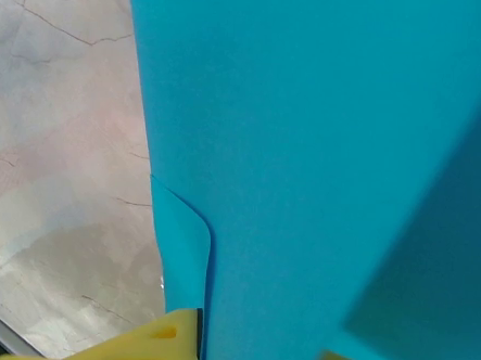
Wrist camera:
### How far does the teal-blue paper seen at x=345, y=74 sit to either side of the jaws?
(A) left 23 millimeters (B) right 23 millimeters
B

